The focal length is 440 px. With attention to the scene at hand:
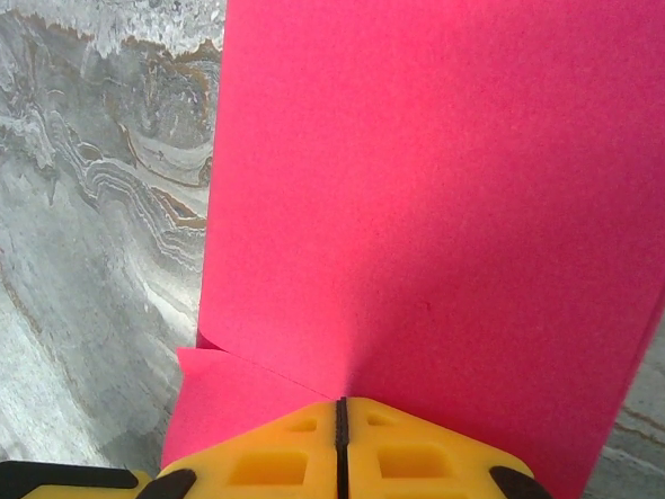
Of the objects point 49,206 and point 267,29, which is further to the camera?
point 49,206

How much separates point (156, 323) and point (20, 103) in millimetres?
117

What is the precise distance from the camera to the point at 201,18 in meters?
0.107

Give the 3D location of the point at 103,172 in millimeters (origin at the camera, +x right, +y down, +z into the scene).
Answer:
(-76, -26, 147)

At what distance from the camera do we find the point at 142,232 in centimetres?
13.7

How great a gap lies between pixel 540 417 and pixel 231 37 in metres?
0.100

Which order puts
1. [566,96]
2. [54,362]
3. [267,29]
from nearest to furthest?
[566,96]
[267,29]
[54,362]

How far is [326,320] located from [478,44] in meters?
0.060

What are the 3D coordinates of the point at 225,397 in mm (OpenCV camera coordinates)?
(-29, 41, 121)

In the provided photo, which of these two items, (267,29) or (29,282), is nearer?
(267,29)

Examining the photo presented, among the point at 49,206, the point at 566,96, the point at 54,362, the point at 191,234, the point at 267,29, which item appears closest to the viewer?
the point at 566,96

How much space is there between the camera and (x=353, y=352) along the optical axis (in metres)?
0.092

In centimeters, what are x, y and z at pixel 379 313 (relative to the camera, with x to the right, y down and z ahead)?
(0.9, 1.3, 8.7)

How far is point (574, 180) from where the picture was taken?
0.206 feet

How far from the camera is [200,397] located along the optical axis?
12.8cm

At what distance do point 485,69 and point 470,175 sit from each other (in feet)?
0.054

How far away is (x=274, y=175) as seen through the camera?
0.099 metres

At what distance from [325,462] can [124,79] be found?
0.400ft

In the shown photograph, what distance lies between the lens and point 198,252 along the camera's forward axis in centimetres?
12.1

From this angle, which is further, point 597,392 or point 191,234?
point 191,234

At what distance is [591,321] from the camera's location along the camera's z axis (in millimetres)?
64

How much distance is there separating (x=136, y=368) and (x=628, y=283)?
14.8cm

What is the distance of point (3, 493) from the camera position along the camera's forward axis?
0.117m
